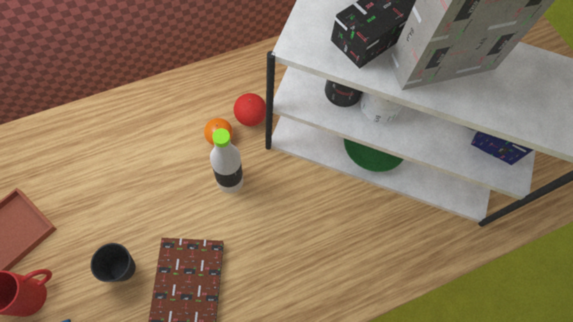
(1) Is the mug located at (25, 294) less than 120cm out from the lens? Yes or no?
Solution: yes
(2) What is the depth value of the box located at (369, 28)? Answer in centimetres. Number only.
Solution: 63.0
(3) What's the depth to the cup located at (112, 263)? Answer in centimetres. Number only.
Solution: 87.8
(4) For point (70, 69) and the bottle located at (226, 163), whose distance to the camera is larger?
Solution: point (70, 69)
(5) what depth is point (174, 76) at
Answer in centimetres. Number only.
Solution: 106.5
